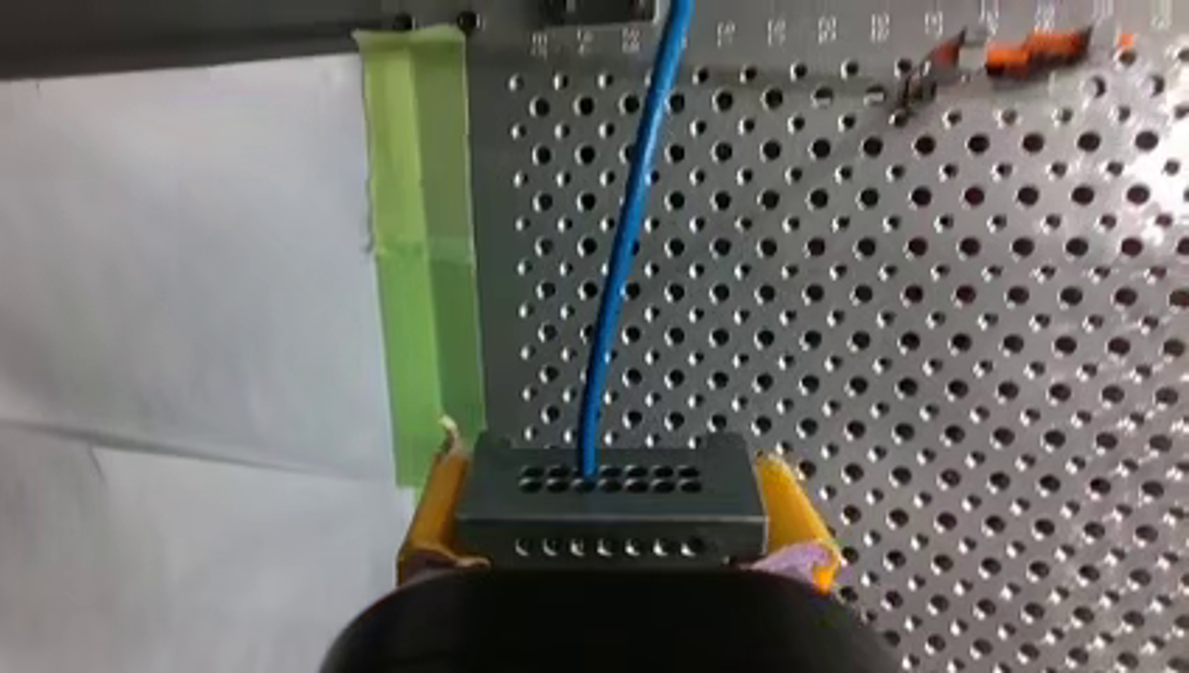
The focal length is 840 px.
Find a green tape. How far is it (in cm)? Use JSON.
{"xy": [413, 63], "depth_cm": 37.9}
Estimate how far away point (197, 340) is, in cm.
44.4
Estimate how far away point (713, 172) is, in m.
0.362
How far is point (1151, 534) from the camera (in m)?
0.362
